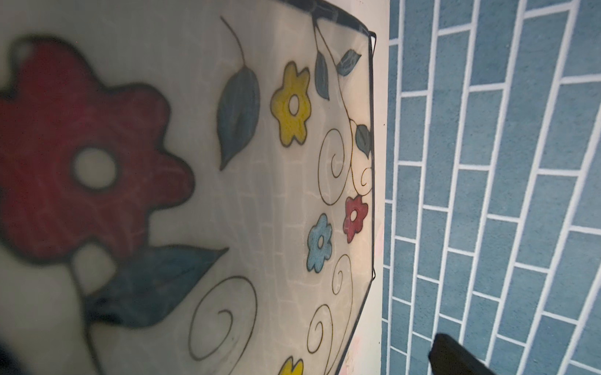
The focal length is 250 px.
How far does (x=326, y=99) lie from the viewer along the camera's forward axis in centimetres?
14.7

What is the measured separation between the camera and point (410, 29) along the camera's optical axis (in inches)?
12.75

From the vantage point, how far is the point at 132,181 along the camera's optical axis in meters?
0.069

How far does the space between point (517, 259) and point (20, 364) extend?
0.450 meters

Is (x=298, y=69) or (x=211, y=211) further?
(x=298, y=69)

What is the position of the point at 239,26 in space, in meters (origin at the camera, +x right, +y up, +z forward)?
(-0.022, 0.054, 0.093)

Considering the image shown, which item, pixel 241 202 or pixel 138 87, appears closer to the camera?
pixel 138 87

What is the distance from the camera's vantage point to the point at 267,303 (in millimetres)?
118

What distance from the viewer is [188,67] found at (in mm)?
79

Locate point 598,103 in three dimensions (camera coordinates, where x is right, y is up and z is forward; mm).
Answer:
(304, 80, 246)

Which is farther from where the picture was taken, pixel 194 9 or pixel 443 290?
pixel 443 290

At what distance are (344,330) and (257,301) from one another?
0.119 metres

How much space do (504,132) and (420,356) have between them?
0.407 metres

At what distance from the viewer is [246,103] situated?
3.87 inches

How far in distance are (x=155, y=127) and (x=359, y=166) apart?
152 millimetres

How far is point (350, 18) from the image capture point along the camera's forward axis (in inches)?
6.25

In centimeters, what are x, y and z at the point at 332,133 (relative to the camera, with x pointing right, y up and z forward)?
(2.0, 3.1, 15.7)

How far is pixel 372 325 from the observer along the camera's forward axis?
1.316ft

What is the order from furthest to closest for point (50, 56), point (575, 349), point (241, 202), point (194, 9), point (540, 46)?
point (575, 349) → point (540, 46) → point (241, 202) → point (194, 9) → point (50, 56)

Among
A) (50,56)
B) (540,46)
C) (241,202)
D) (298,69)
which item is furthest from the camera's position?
(540,46)

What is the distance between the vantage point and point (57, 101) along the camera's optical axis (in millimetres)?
57

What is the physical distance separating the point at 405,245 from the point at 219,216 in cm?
39.3

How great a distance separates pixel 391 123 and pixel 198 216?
34.7cm
